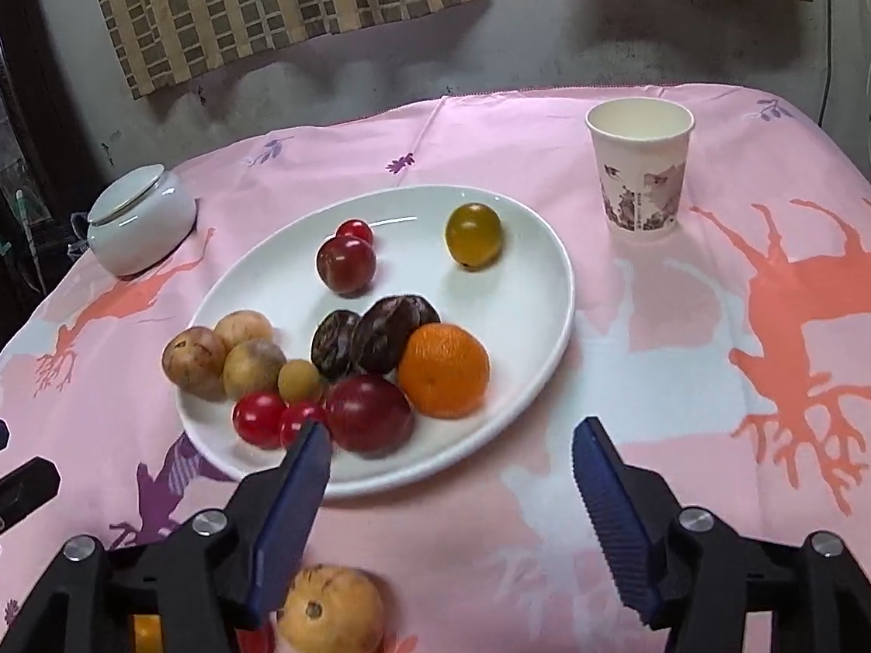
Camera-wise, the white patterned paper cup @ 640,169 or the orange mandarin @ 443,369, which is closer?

orange mandarin

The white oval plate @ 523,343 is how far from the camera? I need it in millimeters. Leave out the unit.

260

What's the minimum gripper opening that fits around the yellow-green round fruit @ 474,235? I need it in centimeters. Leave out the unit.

4

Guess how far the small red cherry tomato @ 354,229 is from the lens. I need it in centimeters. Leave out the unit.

35

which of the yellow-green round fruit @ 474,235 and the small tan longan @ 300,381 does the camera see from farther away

yellow-green round fruit

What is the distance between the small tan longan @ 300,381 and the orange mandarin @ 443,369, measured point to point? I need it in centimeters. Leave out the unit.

8

